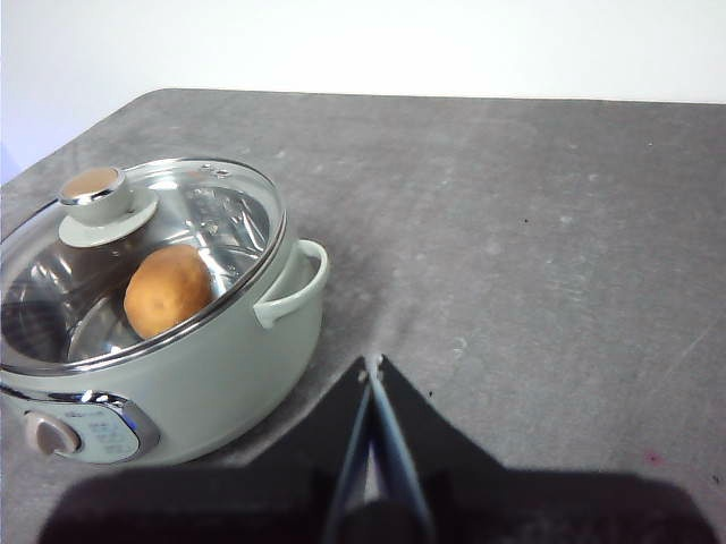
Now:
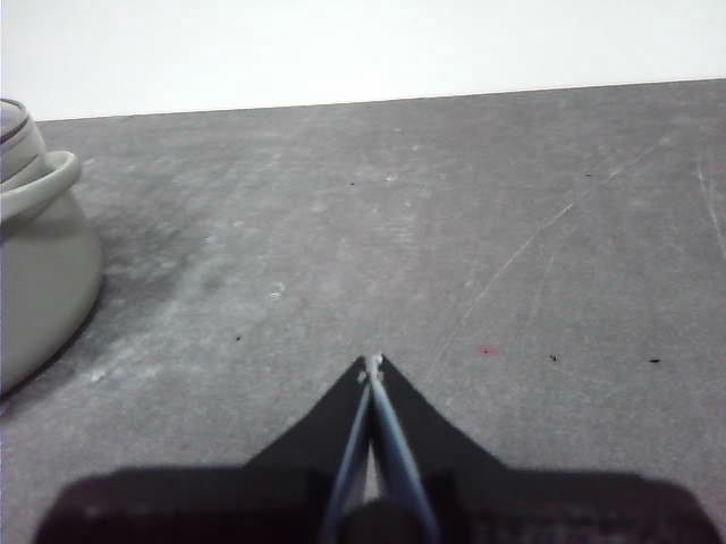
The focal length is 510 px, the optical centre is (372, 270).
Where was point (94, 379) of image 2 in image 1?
hidden
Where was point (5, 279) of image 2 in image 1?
[275, 347]
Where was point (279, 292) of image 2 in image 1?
[462, 349]
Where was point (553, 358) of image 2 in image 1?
[715, 479]
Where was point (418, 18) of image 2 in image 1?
[611, 19]
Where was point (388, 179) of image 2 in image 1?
[562, 220]
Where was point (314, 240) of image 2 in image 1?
[491, 291]
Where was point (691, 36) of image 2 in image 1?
out of view
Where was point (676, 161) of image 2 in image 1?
out of view
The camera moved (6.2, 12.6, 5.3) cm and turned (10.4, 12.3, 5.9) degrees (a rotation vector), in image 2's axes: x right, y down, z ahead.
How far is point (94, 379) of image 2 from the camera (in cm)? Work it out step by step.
Same point in image 1: hidden, so can't triangulate
Depth ≈ 31.5 cm
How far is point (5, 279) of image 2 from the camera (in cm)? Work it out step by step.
Same point in image 1: (275, 347)
Lens distortion: small
With the camera's turn undone = (275, 347) rotated by (-10.4, -12.3, -5.9) degrees = (161, 472)
Parallax in y = 472 − 279 = 193 px
Pixels from centre = 472 − 270 = 202 px
Depth = (focal length × move down − pixels from centre × move ahead) / parallax = (510 × 12.6 − 202 × 5.3) / 193 = (6426 − 1070.6) / 193 = 5355.4 / 193 = 27.7 cm
